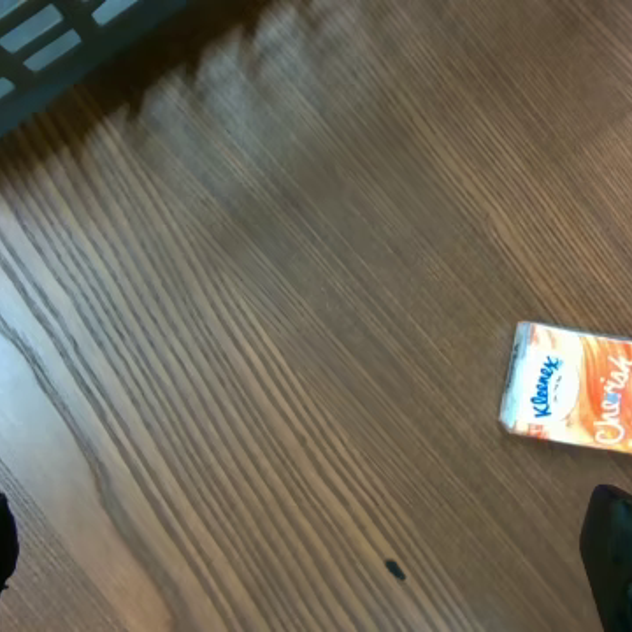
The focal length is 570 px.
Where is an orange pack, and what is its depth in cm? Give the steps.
Position in the image: (592, 387)
Opposite edges: (584, 444), (603, 335)
Span in pixels = √((603 − 584)² + (444 − 335)²) = 111 px
Physical span ≈ 5.0 cm
Distance from the camera = focal length × physical span ÷ span in pixels = 570 × 5.0 ÷ 111 = 25.7 cm
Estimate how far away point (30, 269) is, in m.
0.296
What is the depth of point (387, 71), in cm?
29.3
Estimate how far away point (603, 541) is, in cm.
8.9
